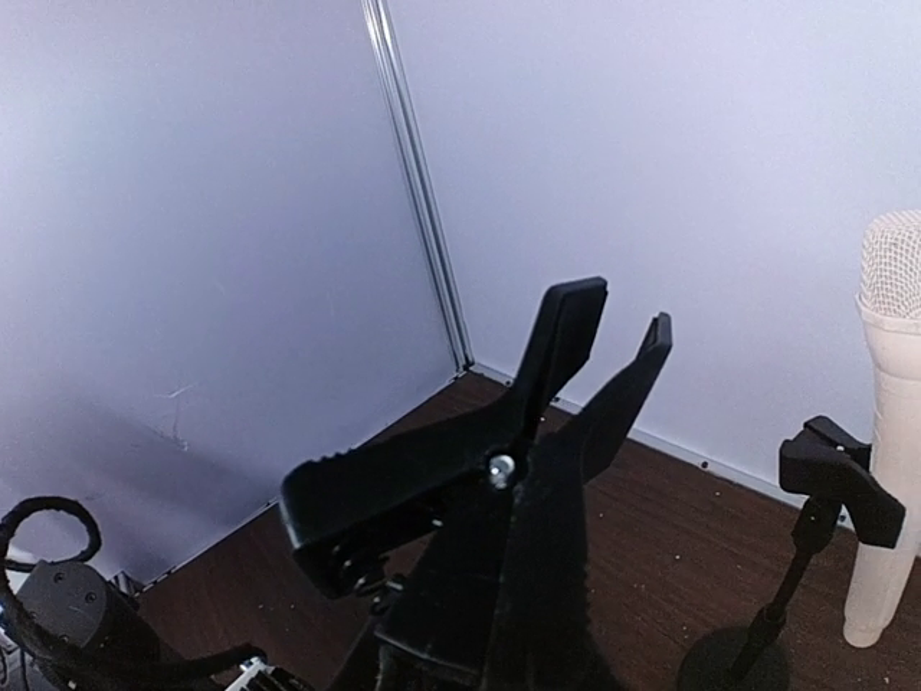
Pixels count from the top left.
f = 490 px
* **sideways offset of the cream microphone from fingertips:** 13.9cm right
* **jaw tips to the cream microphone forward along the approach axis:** 5.7cm
